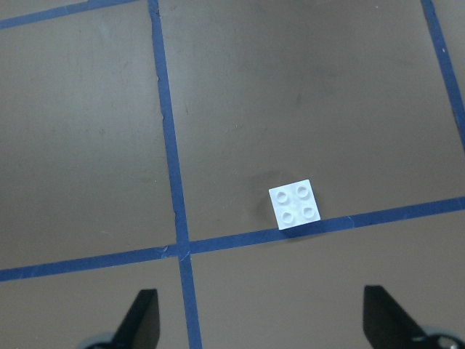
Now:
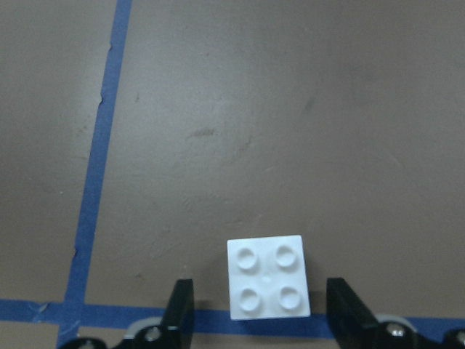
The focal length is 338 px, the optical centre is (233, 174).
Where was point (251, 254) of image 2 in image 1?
[284, 194]
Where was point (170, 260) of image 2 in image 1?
[234, 208]
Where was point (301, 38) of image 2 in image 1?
[285, 54]
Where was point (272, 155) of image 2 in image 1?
[281, 134]
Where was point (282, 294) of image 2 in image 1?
[304, 211]
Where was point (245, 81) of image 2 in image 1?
[255, 89]
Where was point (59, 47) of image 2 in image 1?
[121, 84]
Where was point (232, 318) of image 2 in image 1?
[280, 229]
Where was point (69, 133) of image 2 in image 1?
[148, 142]
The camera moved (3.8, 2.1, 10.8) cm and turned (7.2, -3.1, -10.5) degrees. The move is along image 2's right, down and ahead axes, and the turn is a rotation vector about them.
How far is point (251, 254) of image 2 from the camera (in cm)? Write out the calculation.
In image 1: (284, 194)
Lens distortion: small
Corrected for the turn = (284, 194) rotated by (-7.2, 3.1, 10.5) degrees = (295, 248)
Disparity in x = 295 − 251 = 44 px
Pixels from centre = 295 − 233 = 62 px
Depth = (focal length × move right − pixels from centre × move ahead) / disparity = (338 × 3.8 − 62 × 10.8) / 44 = (1284.4 − 669.6) / 44 = 614.8 / 44 = 14.0 cm
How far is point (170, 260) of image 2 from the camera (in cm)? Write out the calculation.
In image 1: (234, 208)
Lens distortion: small
Corrected for the turn = (234, 208) rotated by (-7.2, 3.1, 10.5) degrees = (242, 253)
Disparity in x = 242 − 170 = 72 px
Pixels from centre = 242 − 233 = 9 px
Depth = (focal length × move right − pixels from centre × move ahead) / disparity = (338 × 3.8 − 9 × 10.8) / 72 = (1284.4 − 97.2) / 72 = 1187.2 / 72 = 16.5 cm
